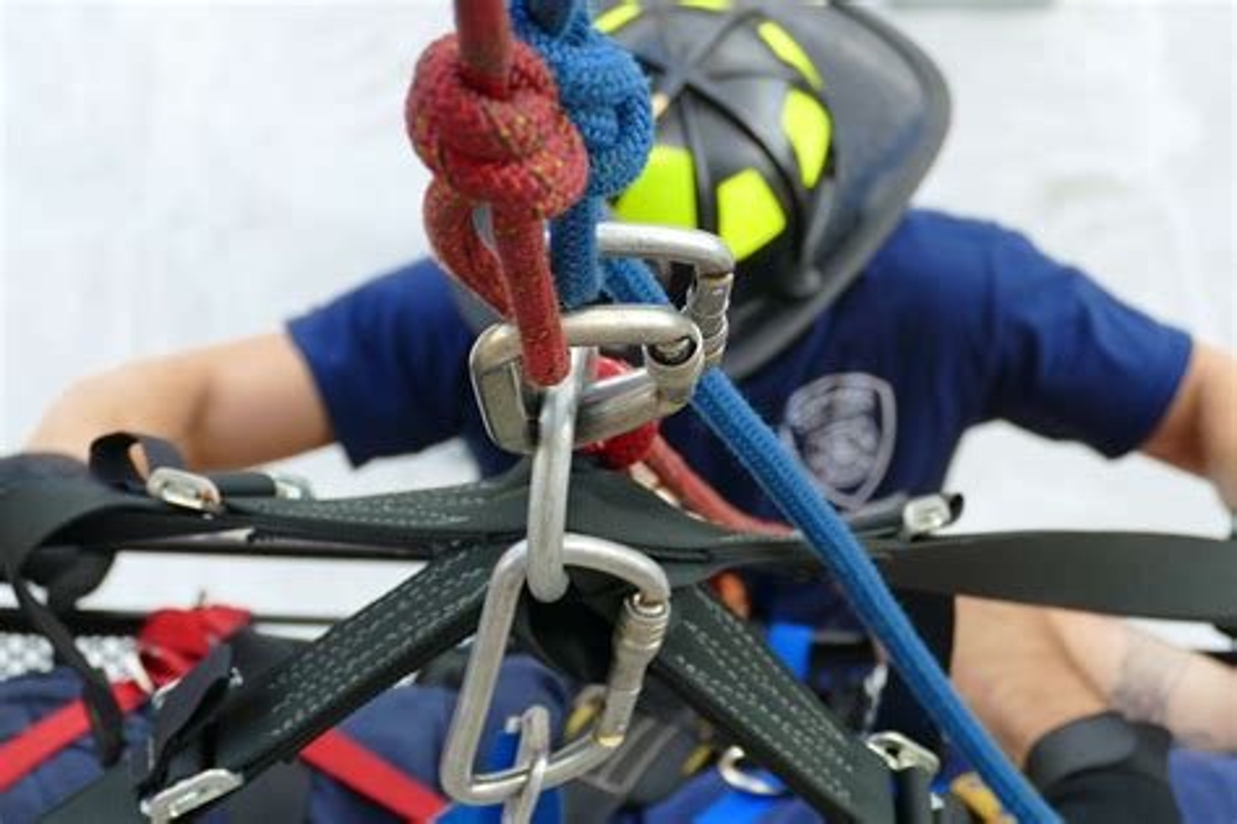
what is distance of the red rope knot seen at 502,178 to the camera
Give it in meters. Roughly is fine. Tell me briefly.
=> About 0.9 m.
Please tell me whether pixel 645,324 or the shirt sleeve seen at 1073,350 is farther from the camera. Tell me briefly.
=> the shirt sleeve seen at 1073,350
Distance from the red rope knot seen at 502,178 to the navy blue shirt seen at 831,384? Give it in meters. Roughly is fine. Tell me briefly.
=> Somewhere around 0.8 m.
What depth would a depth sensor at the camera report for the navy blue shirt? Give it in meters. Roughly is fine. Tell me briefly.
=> The navy blue shirt sits about 1.7 m away.
